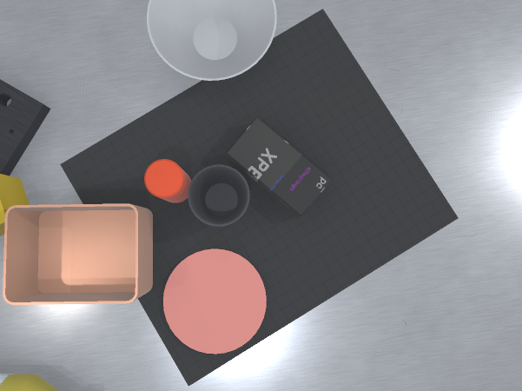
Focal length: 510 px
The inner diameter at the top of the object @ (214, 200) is 4.9 centimetres.
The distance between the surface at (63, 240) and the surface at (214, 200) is 14.5 centimetres.
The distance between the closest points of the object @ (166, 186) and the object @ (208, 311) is 4.9 centimetres.
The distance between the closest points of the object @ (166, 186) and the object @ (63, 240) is 1.7 centimetres.
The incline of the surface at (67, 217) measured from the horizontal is 0°.
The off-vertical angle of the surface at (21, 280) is 0°.
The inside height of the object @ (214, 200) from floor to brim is 5.0 centimetres.
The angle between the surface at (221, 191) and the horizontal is 0°.
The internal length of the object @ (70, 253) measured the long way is 10.4 centimetres.
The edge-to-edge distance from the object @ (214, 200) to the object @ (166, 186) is 0.4 centimetres.
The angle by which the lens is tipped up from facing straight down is 5°.
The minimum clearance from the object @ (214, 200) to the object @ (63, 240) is 4.1 centimetres.
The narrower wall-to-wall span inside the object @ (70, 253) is 7.6 centimetres.
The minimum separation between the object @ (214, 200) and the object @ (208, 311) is 2.8 centimetres.
